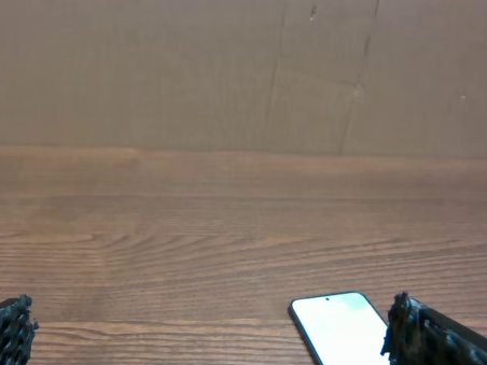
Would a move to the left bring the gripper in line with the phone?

no

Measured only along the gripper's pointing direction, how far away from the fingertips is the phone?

15 centimeters

